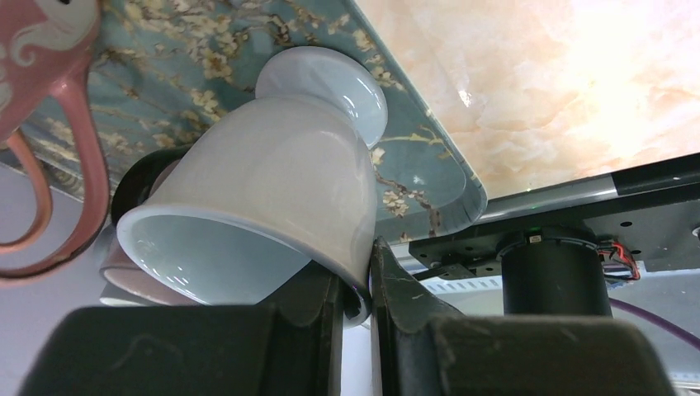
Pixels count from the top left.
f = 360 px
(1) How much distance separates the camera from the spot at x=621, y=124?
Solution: 6.6in
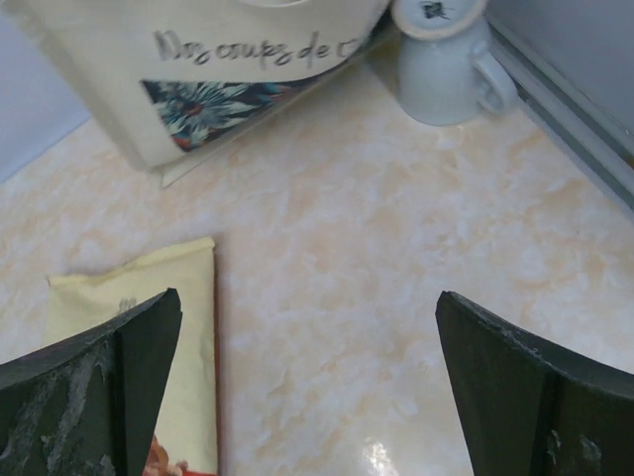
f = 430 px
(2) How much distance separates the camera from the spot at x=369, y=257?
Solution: 14.2in
